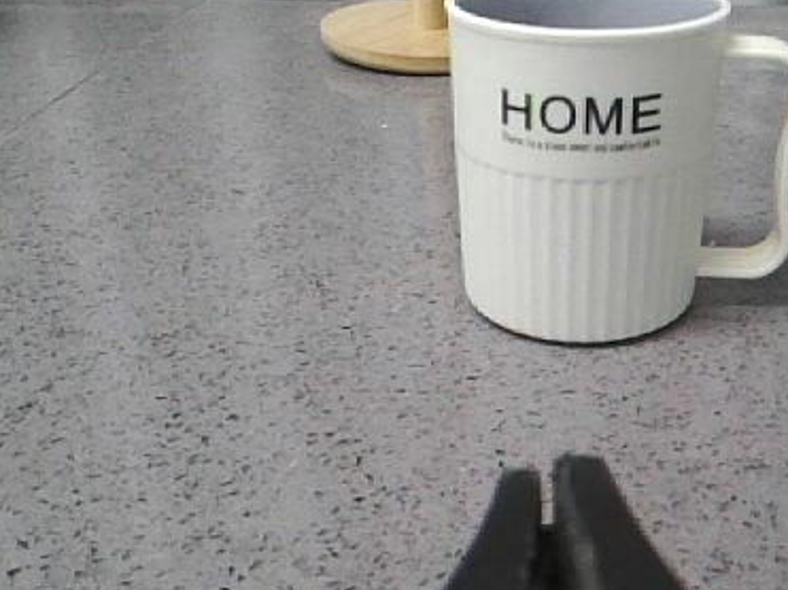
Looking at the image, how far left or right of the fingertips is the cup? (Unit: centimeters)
1.1 to the right
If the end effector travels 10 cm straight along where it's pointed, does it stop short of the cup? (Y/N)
Y.
